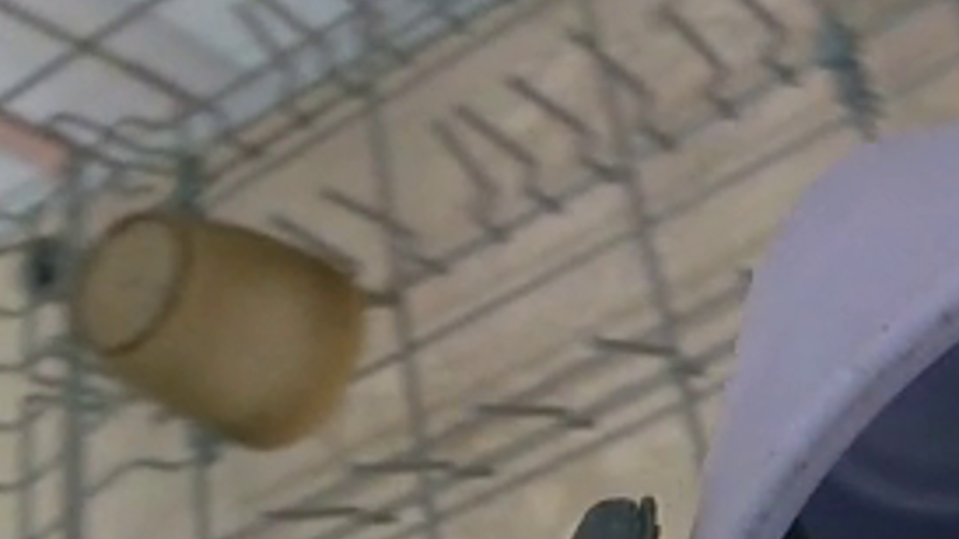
Before I do anything, I need to know how wide the brown cup is.
(1) 6.6 centimetres (2) 4.1 centimetres
Answer: 1
What is the longest dimension of the brown cup?
(1) 5.1 centimetres (2) 9.5 centimetres
Answer: 2
